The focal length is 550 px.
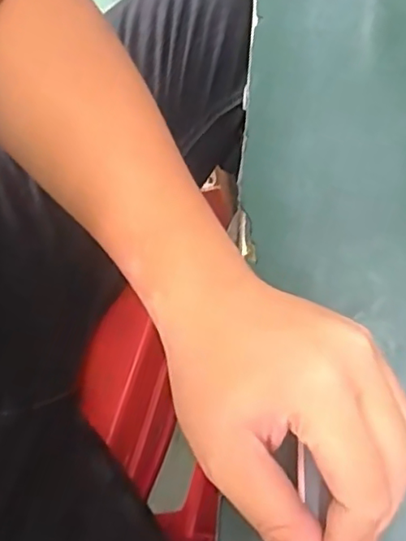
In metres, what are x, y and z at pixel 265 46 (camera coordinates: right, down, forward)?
(0.046, -0.165, 0.382)

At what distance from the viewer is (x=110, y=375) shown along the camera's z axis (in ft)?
1.813

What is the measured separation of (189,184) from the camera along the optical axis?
303 millimetres

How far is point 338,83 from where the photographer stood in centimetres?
36.4

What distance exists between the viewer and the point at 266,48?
0.381 m

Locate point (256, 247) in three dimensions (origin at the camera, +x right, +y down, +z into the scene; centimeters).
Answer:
(3.5, -1.7, 34.1)

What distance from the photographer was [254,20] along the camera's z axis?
39.3 centimetres

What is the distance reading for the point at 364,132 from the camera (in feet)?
1.151

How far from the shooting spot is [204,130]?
0.481 meters

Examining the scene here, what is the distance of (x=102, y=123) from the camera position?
0.300 m

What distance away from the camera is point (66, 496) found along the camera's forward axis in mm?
432

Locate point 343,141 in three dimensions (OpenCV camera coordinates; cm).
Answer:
(9.5, -8.7, 35.2)
